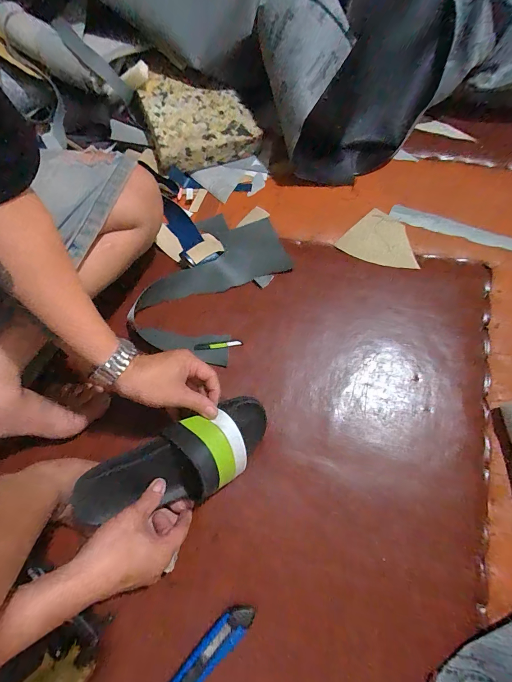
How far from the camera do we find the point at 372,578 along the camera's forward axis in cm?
41.4

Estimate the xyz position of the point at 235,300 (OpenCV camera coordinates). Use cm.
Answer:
(-3.5, -7.1, 57.3)

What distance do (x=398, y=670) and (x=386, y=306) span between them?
477 millimetres

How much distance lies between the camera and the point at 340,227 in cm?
70.1

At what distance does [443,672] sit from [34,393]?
0.608 m

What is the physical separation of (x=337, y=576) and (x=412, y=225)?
582 millimetres

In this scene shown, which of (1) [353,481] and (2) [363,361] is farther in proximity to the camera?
(2) [363,361]

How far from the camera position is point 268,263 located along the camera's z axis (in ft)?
1.923

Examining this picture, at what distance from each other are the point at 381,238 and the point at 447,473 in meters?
0.404

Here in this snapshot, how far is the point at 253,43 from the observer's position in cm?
60.4

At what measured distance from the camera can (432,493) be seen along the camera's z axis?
1.478 feet

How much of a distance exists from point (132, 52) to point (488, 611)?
102.4 cm

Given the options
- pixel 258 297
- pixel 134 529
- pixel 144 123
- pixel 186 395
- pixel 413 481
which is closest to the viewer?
pixel 134 529

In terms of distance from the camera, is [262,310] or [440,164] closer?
[262,310]

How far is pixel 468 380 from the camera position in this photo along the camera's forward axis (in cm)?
50.7

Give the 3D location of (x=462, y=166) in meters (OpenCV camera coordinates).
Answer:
(0.427, -0.360, 0.674)

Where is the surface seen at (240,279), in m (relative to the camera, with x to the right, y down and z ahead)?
(-0.028, -0.110, 0.581)

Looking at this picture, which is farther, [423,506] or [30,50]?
[30,50]

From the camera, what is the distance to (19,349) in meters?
0.426

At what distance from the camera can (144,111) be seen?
24.76 inches

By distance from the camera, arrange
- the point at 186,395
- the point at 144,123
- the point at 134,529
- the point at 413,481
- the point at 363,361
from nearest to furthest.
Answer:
the point at 134,529 → the point at 186,395 → the point at 413,481 → the point at 363,361 → the point at 144,123

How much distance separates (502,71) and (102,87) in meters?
0.767

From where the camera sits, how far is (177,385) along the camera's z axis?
406 millimetres
